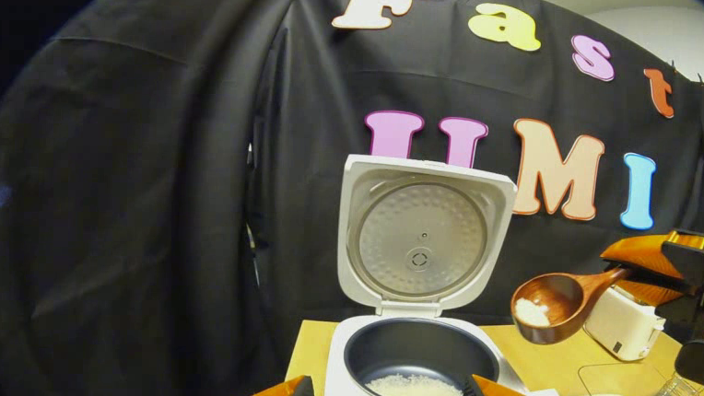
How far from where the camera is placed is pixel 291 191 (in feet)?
2.158

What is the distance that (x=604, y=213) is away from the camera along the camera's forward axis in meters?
0.633

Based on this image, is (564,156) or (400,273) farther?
(564,156)

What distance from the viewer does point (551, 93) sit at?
62.9 centimetres

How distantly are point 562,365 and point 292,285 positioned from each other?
2.169 ft

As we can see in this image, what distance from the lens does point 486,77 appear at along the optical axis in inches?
25.36

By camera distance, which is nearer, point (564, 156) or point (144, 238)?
point (144, 238)

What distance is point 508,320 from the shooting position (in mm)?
687

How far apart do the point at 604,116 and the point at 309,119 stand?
0.838 metres

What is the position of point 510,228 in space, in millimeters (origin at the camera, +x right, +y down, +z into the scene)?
(402, 76, 667)

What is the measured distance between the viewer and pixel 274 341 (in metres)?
0.676

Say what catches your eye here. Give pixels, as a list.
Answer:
- wooden spoon (560, 306)

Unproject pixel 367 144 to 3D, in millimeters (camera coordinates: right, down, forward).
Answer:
(34, -151, 712)

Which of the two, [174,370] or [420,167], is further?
[174,370]

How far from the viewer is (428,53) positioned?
658 millimetres

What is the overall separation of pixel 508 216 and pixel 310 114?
517 millimetres

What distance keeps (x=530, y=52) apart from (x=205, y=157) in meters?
0.847

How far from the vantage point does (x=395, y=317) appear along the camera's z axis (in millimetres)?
377
